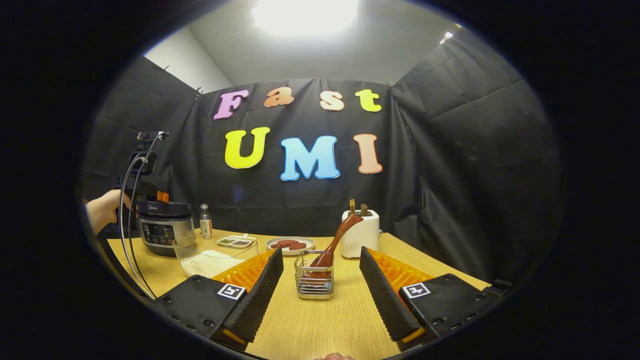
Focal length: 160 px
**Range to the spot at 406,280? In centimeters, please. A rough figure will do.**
8 cm.

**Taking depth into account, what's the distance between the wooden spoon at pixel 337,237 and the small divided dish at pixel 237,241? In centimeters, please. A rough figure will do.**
53 cm.

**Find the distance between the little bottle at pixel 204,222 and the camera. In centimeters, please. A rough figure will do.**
61 cm.

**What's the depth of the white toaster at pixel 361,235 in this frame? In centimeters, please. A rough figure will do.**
47 cm.

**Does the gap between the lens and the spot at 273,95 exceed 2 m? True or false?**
False.

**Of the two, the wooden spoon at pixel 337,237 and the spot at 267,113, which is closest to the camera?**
The wooden spoon at pixel 337,237.

